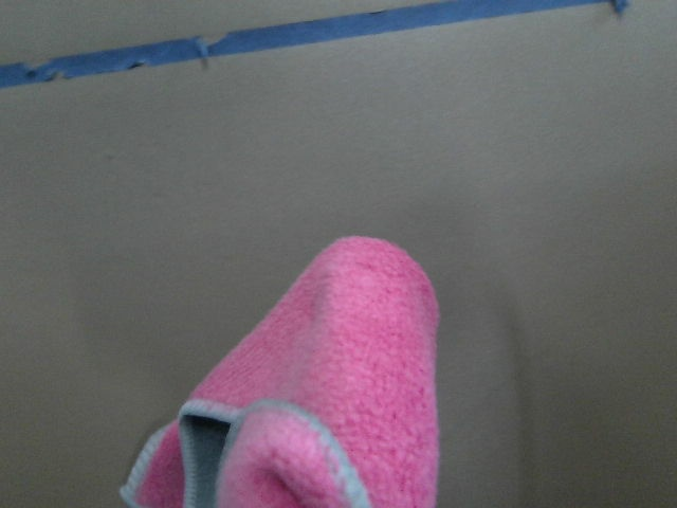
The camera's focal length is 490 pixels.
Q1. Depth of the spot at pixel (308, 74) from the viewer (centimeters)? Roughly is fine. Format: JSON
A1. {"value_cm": 22}

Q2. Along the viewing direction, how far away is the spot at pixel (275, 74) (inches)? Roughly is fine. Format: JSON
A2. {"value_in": 9}

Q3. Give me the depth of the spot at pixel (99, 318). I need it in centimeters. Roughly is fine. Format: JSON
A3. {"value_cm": 22}

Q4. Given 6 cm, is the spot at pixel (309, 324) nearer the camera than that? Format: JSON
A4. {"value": false}

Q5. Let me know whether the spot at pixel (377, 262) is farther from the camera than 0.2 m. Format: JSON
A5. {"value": false}

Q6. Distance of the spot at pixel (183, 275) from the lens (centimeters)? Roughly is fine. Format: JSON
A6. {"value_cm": 22}

